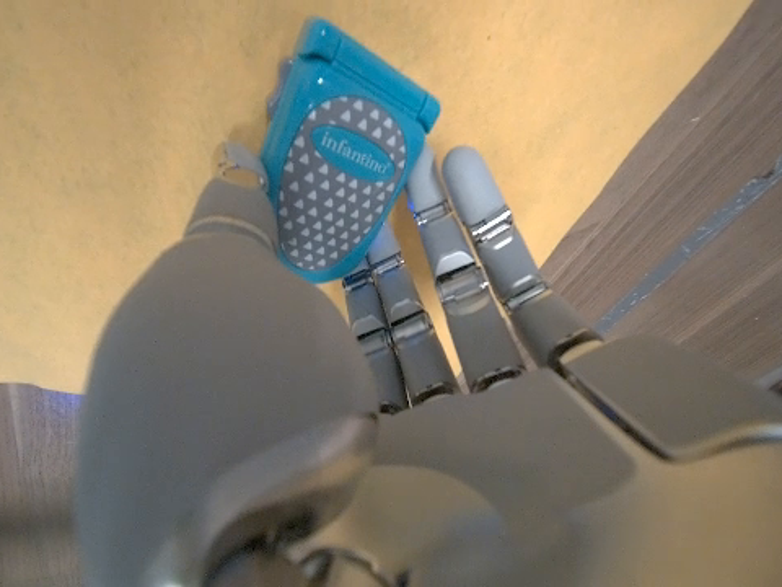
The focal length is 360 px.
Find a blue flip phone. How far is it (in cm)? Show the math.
Position in the image: (355, 114)
Opposite edges: (270, 127), (400, 192)
Apparent size = sqrt((400 - 270)^2 + (192 - 127)^2) = 145 px
True size: about 4.5 cm
Distance from the camera = focal length * true size / apparent size = 360 * 4.5 / 145 = 11.2 cm
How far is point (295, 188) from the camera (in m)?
0.12
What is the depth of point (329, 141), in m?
0.11
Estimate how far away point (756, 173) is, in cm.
20.2
